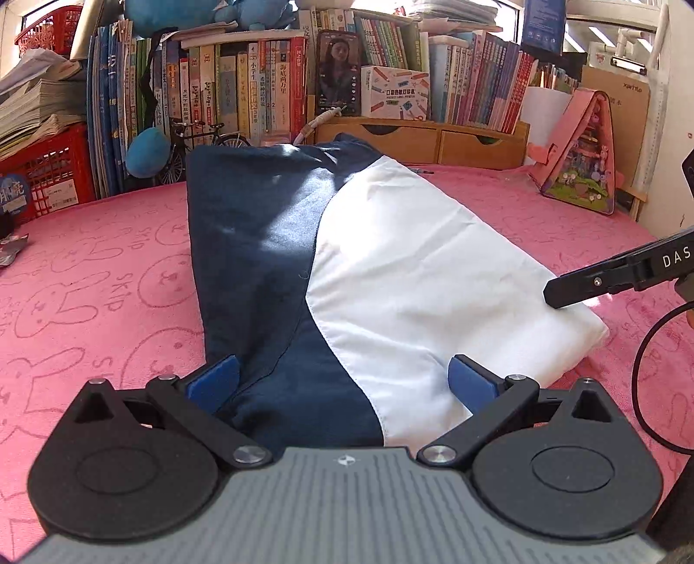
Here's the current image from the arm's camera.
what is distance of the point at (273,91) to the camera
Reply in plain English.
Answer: Approximately 46.6cm.
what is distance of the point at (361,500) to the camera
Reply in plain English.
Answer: Approximately 4.6cm.
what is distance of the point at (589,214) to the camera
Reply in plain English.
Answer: Approximately 47.9cm.
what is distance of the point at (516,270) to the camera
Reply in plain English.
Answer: Approximately 18.6cm.
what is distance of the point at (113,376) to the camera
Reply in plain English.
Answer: Approximately 15.2cm.
